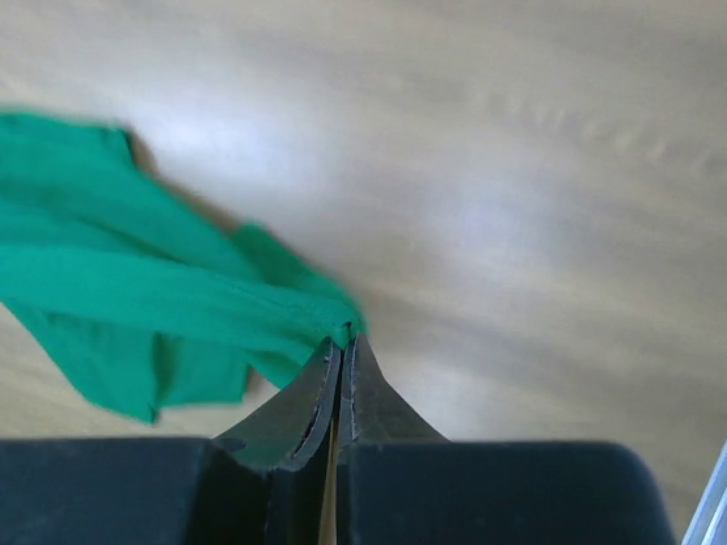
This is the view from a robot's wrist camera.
Q: camera to the surface at x=333, y=163 distance pls
(in centimetres)
A: 35.7 cm
Q: how far away is the surface at x=218, y=372 from the camera in this shot
(in centimetres)
A: 36.7 cm
Q: How far from the surface at x=245, y=182 is the surface at x=54, y=170? (in centimetres)
A: 13.9 cm
